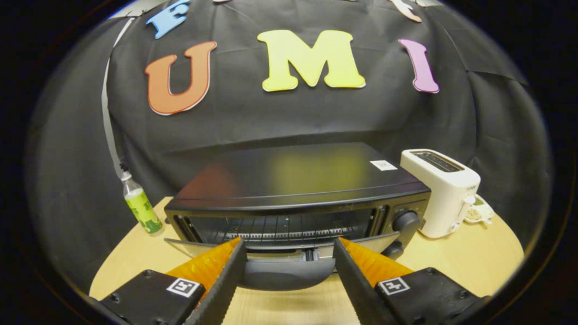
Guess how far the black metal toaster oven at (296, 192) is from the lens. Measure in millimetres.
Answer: 189 mm
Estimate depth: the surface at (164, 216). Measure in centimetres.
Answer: 44.5 cm
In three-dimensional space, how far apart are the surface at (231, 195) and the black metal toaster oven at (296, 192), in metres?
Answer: 0.074 m
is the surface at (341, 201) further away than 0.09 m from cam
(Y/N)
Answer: Y
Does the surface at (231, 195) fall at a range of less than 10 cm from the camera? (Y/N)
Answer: N
